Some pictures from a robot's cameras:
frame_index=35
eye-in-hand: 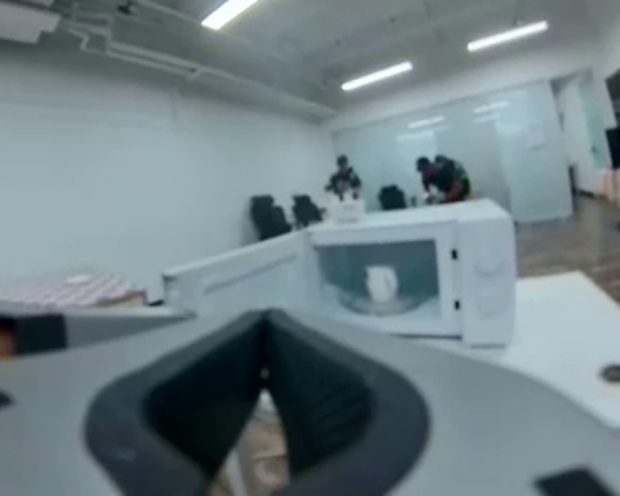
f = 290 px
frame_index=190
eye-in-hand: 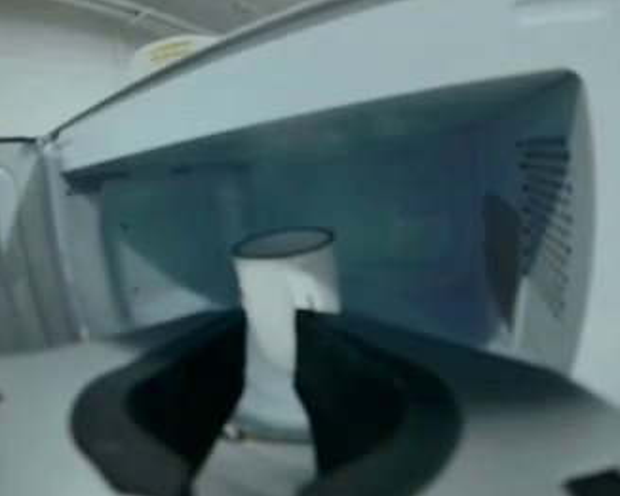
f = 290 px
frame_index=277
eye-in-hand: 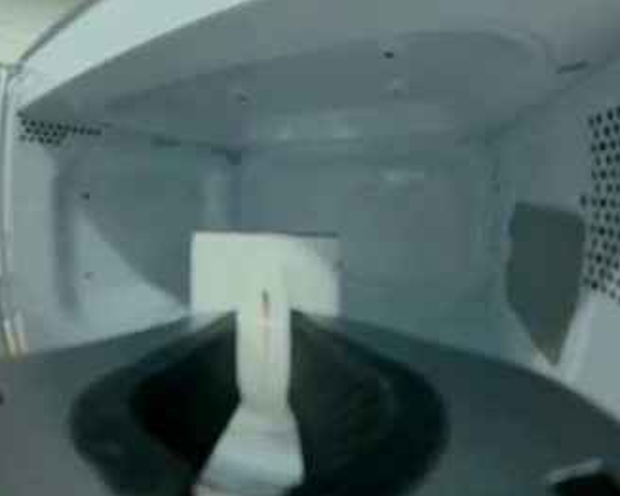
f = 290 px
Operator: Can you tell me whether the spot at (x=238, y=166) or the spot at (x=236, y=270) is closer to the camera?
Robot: spot at (x=236, y=270)
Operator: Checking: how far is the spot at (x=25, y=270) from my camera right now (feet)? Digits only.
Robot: 0.4
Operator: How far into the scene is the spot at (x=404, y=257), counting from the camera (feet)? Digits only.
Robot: 1.0
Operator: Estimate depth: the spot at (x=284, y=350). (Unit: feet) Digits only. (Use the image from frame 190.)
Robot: 0.7
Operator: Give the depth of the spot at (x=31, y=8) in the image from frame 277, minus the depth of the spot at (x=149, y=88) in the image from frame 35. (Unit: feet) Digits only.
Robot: -5.2
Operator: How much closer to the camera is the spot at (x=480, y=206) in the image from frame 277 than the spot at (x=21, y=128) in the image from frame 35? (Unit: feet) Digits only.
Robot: 4.9
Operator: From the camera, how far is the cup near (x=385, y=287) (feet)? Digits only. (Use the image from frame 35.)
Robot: 2.3
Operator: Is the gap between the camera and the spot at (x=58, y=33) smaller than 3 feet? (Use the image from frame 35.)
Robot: no
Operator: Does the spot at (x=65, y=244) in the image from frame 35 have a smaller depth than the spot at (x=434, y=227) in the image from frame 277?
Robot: no
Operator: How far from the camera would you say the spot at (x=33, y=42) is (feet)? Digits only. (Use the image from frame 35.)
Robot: 5.0
